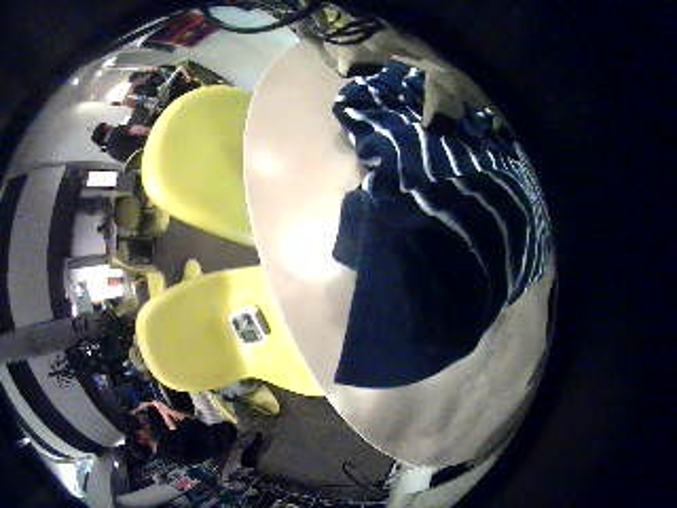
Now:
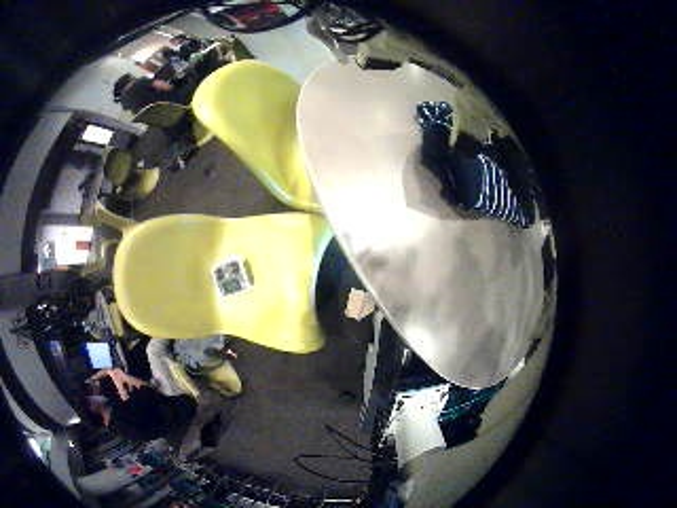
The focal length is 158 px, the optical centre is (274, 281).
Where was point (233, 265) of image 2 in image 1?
[247, 317]
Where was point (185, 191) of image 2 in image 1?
hidden
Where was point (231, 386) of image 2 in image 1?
[270, 407]
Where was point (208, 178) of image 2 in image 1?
hidden
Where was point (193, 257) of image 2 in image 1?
[208, 314]
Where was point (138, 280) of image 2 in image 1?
[162, 349]
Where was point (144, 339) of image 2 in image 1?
hidden
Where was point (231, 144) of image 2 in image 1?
[198, 224]
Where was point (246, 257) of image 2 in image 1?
[258, 306]
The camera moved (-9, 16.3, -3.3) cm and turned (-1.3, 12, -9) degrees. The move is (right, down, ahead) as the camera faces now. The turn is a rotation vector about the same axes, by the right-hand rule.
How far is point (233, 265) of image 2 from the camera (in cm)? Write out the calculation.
In image 1: (247, 317)
Lens distortion: small
With the camera's turn undone = (247, 317) rotated by (1.3, -12, 9) degrees = (206, 308)
Disparity in y = 308 - 265 = 43 px
Pixels from centre = 308 - 281 = 27 px
Depth = (focal length · move down - pixels from centre · move ahead) / disparity = (158 · 16.3 - 27 · (-3.3)) / 43 = (2575.4 - (-89.1)) / 43 = 2664.5 / 43 = 62.0 cm
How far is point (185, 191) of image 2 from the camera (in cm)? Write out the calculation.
In image 1: hidden, so can't triangulate
Estimated depth ≈ 140.6 cm
